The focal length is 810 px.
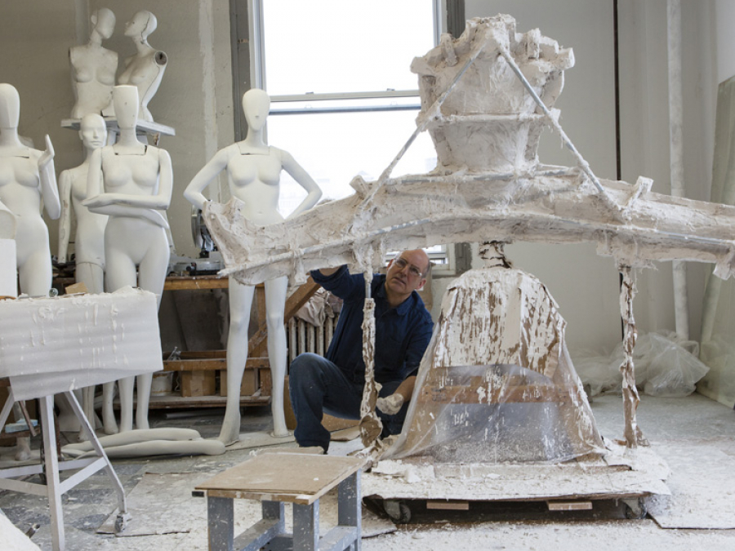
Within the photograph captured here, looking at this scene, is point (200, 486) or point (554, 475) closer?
point (200, 486)

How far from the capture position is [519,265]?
670 centimetres

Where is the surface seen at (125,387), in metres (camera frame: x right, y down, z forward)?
(-1.48, 0.69, 4.96)

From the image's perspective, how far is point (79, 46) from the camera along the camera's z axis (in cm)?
677

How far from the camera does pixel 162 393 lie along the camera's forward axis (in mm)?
5882

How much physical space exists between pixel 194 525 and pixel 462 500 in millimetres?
1128

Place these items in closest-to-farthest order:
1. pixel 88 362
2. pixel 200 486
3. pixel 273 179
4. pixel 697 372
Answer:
1. pixel 200 486
2. pixel 88 362
3. pixel 273 179
4. pixel 697 372

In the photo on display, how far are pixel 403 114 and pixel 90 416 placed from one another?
3.71 meters

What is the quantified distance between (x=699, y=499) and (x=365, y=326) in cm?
159

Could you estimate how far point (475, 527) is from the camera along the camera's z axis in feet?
10.6

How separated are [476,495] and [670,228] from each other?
4.48ft

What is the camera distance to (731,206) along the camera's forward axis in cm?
340

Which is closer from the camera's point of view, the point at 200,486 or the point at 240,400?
the point at 200,486

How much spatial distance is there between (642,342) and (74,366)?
180 inches

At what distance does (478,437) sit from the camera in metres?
3.60

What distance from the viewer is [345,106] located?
23.5ft

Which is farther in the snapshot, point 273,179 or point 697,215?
point 273,179

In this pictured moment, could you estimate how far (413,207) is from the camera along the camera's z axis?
351 centimetres

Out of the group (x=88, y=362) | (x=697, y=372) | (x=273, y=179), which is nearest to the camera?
(x=88, y=362)

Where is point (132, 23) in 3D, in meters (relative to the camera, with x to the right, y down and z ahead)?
(-1.87, -2.01, 6.44)

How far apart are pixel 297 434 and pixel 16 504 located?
1.35 m

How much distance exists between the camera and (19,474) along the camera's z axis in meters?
3.43

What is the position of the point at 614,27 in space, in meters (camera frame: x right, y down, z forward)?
(2.02, -2.03, 6.63)
